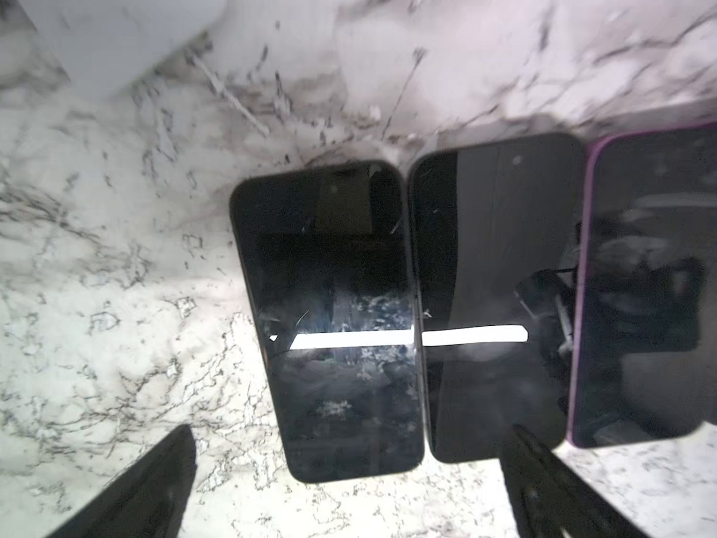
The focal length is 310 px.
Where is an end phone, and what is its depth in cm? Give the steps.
Location: (331, 317)
Edges: (312, 169), (349, 479)
Apparent size = sqrt((349 - 312)^2 + (479 - 169)^2) = 312 px
True size ≈ 14.5 cm
Depth = focal length * true size / apparent size = 310 * 14.5 / 312 = 14.4 cm
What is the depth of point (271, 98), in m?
0.123
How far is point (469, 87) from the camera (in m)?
0.125
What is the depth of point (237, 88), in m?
0.122
